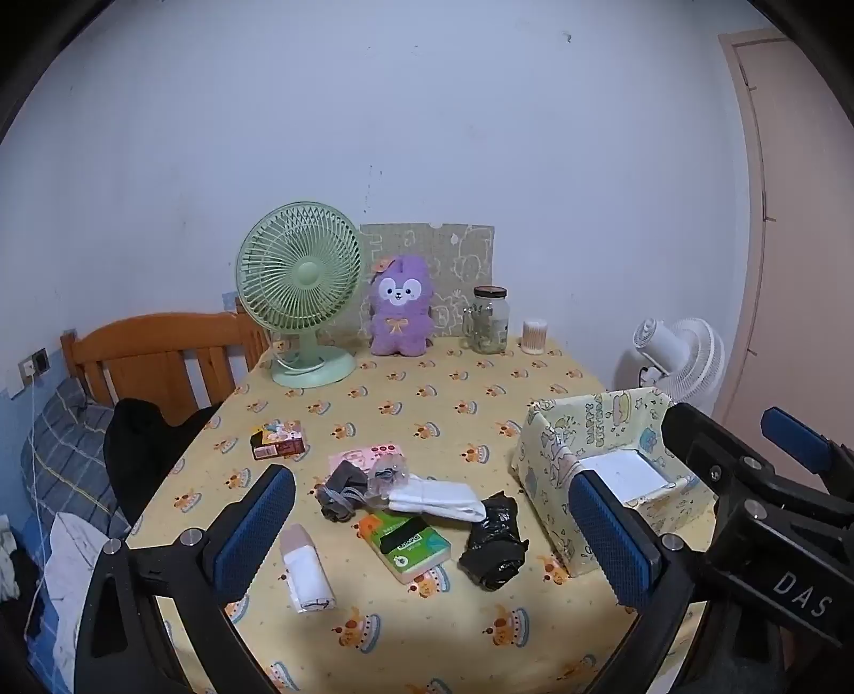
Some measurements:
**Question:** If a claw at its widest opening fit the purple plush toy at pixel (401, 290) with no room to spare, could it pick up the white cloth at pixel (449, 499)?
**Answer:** Yes

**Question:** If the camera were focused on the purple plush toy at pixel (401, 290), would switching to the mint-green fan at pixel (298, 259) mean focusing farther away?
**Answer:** No

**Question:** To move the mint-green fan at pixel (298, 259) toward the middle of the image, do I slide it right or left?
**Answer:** Right

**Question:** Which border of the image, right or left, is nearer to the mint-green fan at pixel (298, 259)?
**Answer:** Left

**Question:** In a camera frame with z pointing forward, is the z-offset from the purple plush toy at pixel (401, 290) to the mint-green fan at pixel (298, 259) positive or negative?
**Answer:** Negative

